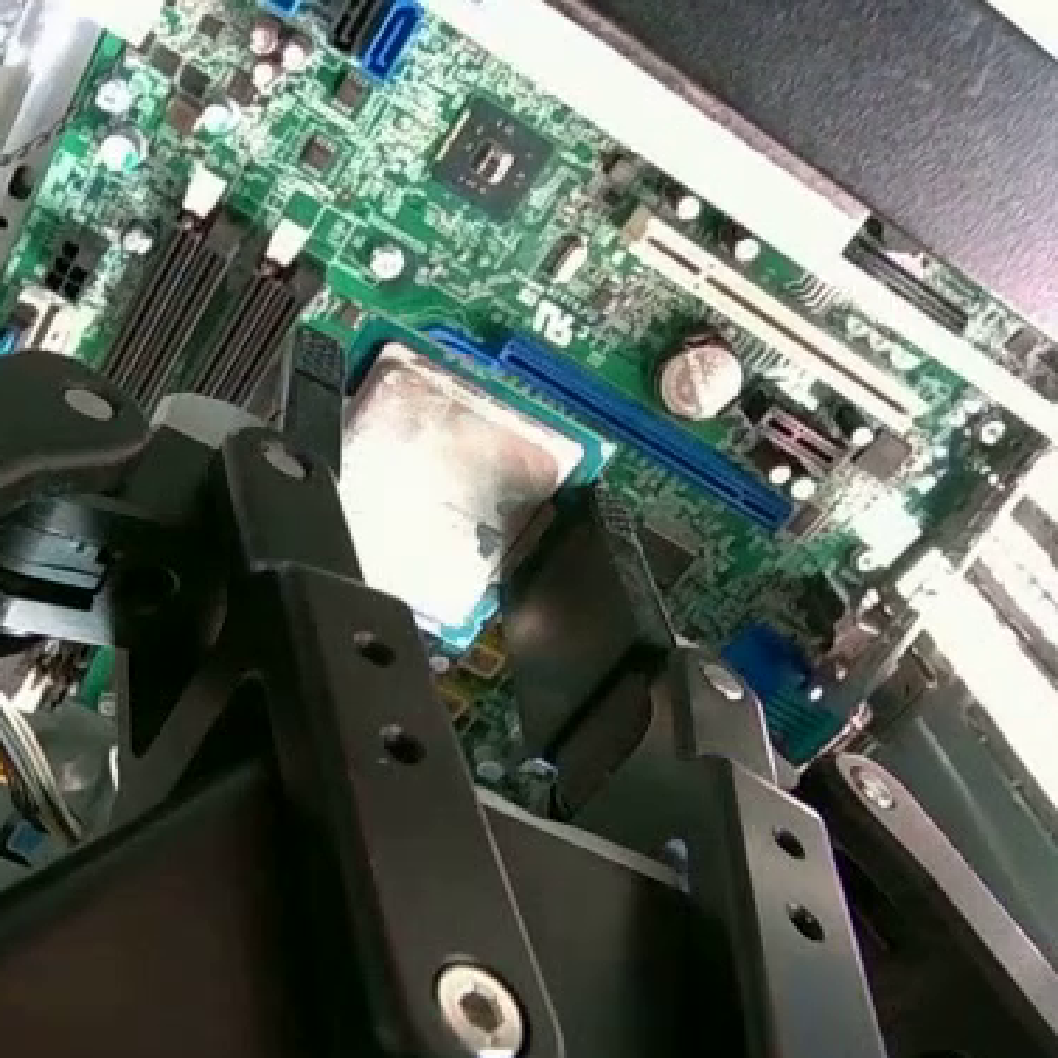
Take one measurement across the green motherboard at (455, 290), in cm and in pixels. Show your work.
True size ≈ 24.7 cm
Endpoints: (75, 99), (953, 541)
Apparent size = √((953 − 75)² + (541 − 99)²) = 983 px
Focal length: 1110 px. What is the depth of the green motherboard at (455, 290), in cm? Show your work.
Distance = focal length × true size ÷ apparent size = 1110 × 24.7 ÷ 983 = 27.9 cm
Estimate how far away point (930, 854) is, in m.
0.114
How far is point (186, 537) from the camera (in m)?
0.109
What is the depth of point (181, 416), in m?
0.123
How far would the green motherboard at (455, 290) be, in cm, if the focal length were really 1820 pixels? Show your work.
Distance = focal length × true size ÷ apparent size = 1820 × 24.7 ÷ 983 = 45.7 cm
